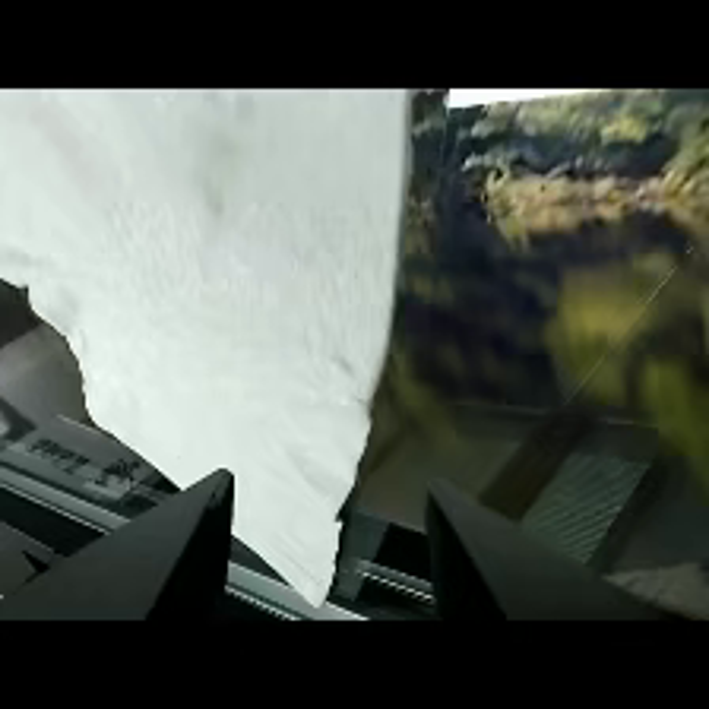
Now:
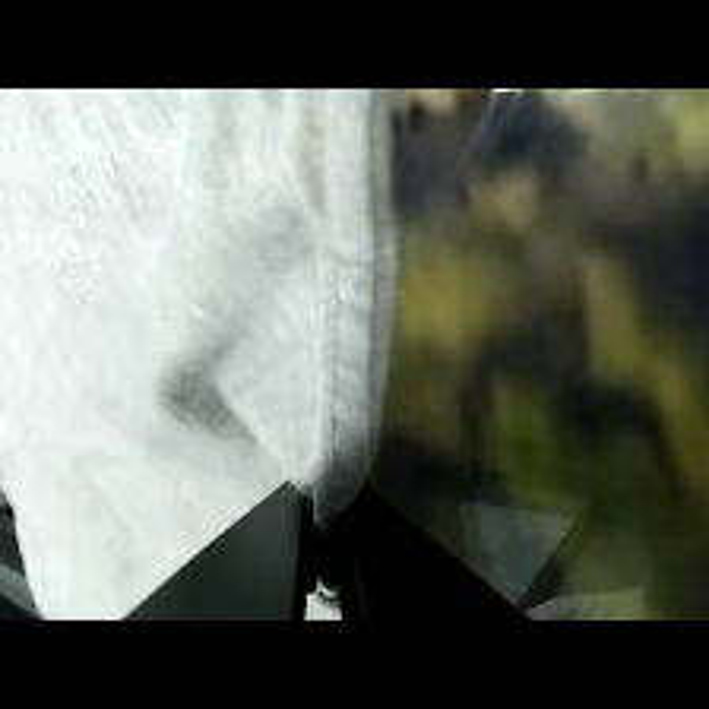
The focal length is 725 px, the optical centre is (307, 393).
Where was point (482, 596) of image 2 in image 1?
on the gripper
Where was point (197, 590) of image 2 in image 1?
on the gripper
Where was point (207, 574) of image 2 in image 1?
on the gripper
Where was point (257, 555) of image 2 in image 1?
on the gripper
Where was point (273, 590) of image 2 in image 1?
on the gripper
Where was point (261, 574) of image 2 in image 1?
on the gripper
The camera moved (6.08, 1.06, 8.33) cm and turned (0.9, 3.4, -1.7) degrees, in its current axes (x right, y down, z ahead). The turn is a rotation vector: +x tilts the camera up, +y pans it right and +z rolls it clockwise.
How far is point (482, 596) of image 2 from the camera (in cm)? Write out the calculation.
In image 1: it moves with the camera, so can't triangulate
Depth ≈ 10.5 cm
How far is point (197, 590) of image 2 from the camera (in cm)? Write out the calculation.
In image 1: it moves with the camera, so can't triangulate
Depth ≈ 10.6 cm
